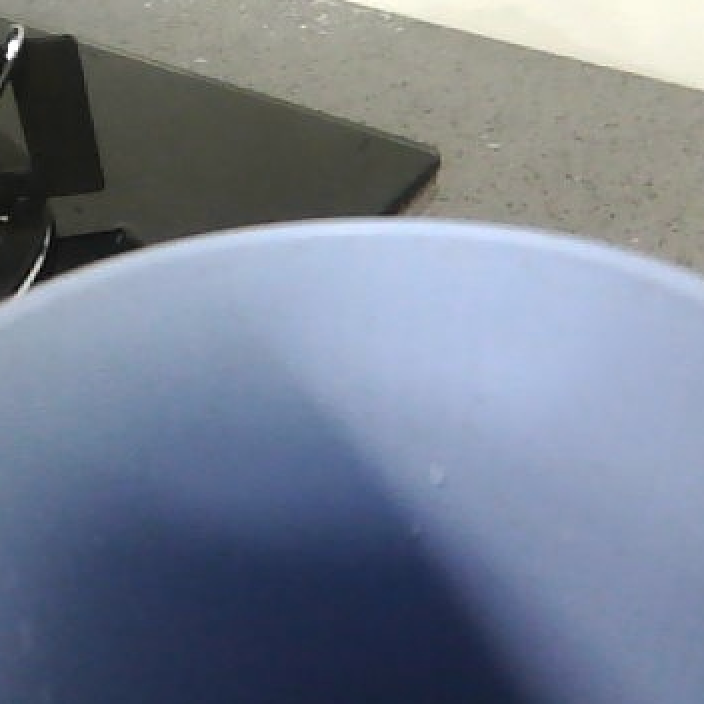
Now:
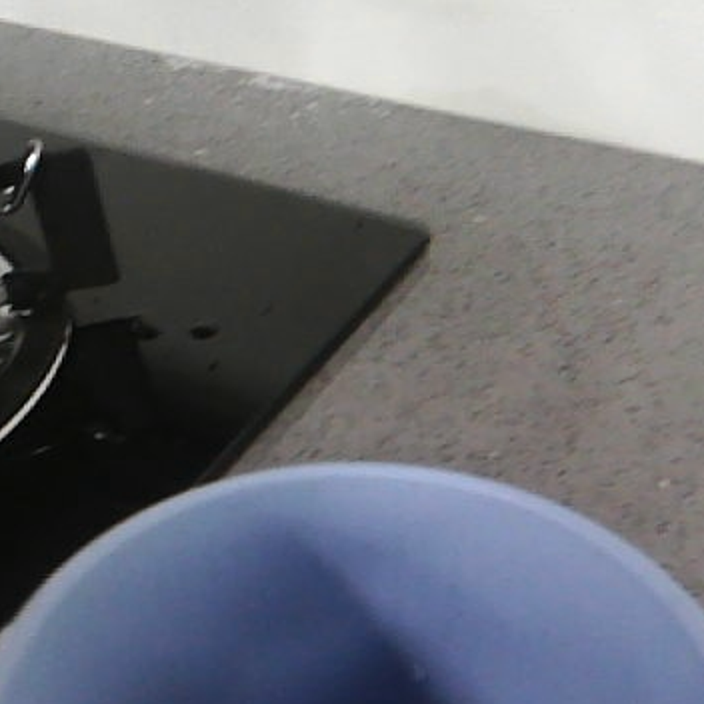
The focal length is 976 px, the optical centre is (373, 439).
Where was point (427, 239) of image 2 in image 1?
[436, 163]
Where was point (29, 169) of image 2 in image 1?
[9, 55]
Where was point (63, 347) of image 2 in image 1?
[40, 256]
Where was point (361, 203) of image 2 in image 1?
[367, 122]
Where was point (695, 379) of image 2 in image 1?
out of view
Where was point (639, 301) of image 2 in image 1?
[658, 239]
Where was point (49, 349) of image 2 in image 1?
[25, 257]
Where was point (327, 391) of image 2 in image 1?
hidden
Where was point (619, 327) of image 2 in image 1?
hidden
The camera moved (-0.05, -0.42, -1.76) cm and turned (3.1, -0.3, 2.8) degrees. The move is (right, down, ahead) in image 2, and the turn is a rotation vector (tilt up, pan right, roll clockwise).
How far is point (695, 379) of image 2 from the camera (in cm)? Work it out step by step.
Match in image 1: out of view, so can't triangulate
Estimated depth ≈ 31.2 cm
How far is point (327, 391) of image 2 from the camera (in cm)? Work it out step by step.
Match in image 1: hidden, so can't triangulate
Estimated depth ≈ 31.4 cm
